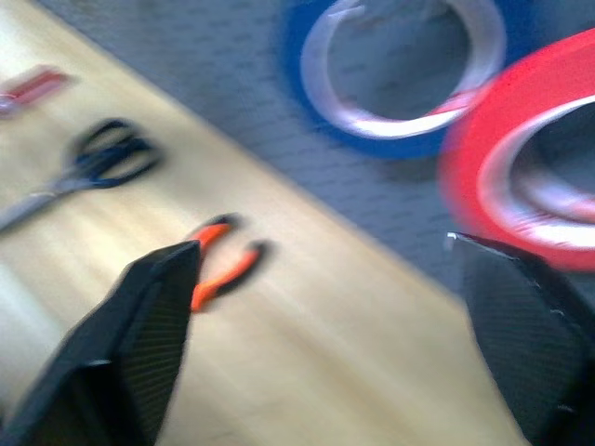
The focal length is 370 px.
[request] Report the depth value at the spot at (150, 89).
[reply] Somewhere near 43.2 centimeters.
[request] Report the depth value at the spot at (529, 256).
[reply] Somewhere near 7.6 centimeters.
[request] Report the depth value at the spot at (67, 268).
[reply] Somewhere near 32.1 centimeters.
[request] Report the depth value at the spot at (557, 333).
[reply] Somewhere near 6.2 centimeters.
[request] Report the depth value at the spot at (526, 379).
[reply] Somewhere near 7.0 centimeters.
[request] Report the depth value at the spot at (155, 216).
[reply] Somewhere near 34.9 centimeters.
